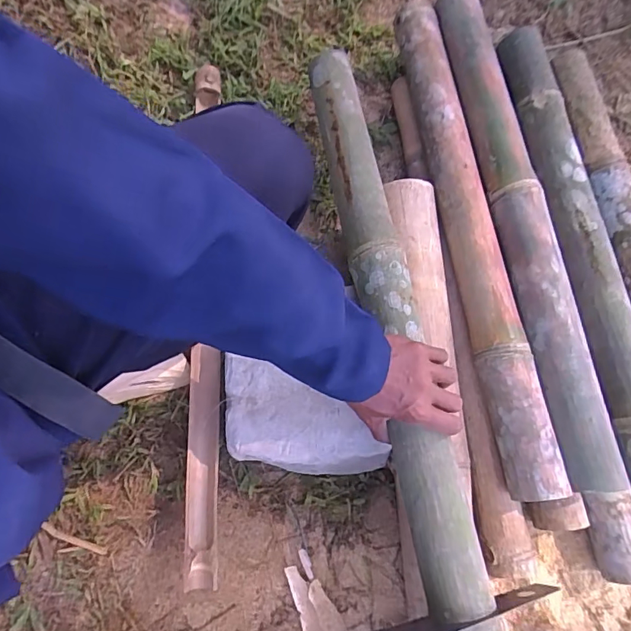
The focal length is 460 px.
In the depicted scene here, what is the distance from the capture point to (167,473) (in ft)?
1.982

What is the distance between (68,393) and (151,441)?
26.8 cm

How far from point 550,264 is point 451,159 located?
0.590ft

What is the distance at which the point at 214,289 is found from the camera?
0.294 m

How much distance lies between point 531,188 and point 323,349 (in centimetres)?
36.0

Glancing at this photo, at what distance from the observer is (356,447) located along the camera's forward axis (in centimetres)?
53.5

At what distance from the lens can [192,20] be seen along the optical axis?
0.807 m

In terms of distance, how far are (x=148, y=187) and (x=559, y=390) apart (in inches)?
19.34

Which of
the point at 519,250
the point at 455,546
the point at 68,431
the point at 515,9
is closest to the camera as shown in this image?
the point at 68,431

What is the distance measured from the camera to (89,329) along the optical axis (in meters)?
0.362

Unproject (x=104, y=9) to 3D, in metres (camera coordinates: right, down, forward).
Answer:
(-0.380, -0.552, 0.792)

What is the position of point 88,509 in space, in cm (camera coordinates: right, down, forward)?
(-29.3, 25.0, 59.7)

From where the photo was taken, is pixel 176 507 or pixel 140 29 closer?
pixel 176 507

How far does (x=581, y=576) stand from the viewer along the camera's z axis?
0.570m

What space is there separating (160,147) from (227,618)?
56.9 centimetres

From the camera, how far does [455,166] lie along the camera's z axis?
0.594 m

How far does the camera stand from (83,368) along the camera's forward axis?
15.14 inches

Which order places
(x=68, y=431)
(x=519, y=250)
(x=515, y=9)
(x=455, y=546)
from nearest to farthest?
1. (x=68, y=431)
2. (x=455, y=546)
3. (x=519, y=250)
4. (x=515, y=9)

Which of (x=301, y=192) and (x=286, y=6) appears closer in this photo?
(x=301, y=192)

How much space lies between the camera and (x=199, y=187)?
265mm

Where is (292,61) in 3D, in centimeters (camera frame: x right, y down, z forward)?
(-3.9, -43.4, 76.9)

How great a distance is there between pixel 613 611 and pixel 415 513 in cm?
31.1

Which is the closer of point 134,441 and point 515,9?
point 134,441
